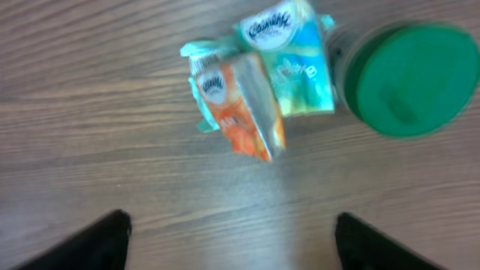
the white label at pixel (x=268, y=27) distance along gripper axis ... 0.09 metres
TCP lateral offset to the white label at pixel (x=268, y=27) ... right 0.02 metres
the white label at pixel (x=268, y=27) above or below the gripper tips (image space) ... above
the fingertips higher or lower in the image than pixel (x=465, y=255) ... higher
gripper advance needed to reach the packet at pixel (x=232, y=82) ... 0.08 metres
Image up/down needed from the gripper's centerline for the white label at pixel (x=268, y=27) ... up
